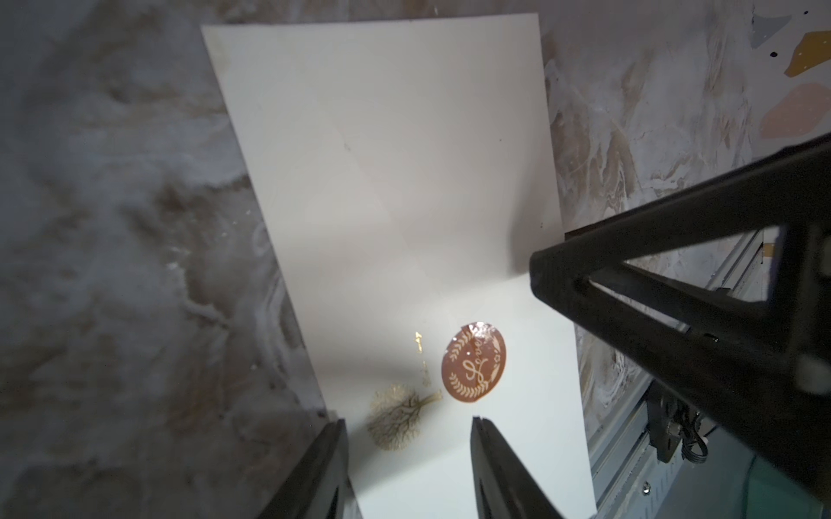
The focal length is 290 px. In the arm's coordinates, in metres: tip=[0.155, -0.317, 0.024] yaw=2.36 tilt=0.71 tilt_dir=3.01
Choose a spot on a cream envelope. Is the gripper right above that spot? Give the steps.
Cream envelope: pixel (394, 180)
Where the gripper would land: (390, 416)
Error right in the image ≈ 0.002 m
Error up in the image ≈ 0.078 m
Image right, in the arm's axes = (cos(yaw), sin(yaw)) = (cos(2.36), sin(2.36)) = (-0.710, 0.704)
Image up, in the arm's axes = (-sin(yaw), cos(yaw)) = (-0.704, -0.710)
Move = error right · image right + error up · image up = 0.002 · (-0.710, 0.704) + 0.078 · (-0.704, -0.710) = (-0.056, -0.054) m
Goal = tip + move = (0.155, -0.317) + (-0.056, -0.054) = (0.099, -0.371) m
Distance to move = √((-0.056)² + (-0.054)²) = 0.078 m
Lined up (within 0.02 m)? 0.078 ≥ 0.02, so no
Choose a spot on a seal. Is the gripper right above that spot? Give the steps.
Seal: pixel (475, 361)
Where the gripper would land: (390, 416)
Error right in the image ≈ 0.041 m
Error up in the image ≈ 0.011 m
Image right, in the arm's axes = (cos(yaw), sin(yaw)) = (cos(2.36), sin(2.36)) = (-0.710, 0.704)
Image up, in the arm's axes = (-sin(yaw), cos(yaw)) = (-0.704, -0.710)
Move = error right · image right + error up · image up = 0.041 · (-0.710, 0.704) + 0.011 · (-0.704, -0.710) = (-0.037, 0.021) m
Goal = tip + move = (0.155, -0.317) + (-0.037, 0.021) = (0.118, -0.296) m
Distance to move = √((-0.037)² + 0.021²) = 0.043 m
Lined up (within 0.02 m)? 0.043 ≥ 0.02, so no
